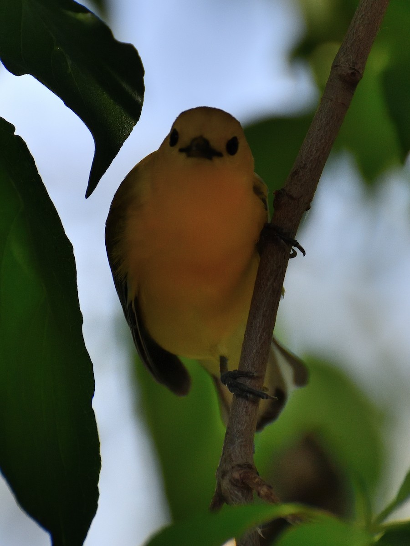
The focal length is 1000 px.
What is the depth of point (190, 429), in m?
0.30
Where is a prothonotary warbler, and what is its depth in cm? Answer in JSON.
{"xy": [195, 257], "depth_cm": 31.1}
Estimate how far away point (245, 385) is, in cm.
25.7
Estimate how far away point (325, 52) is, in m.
0.29
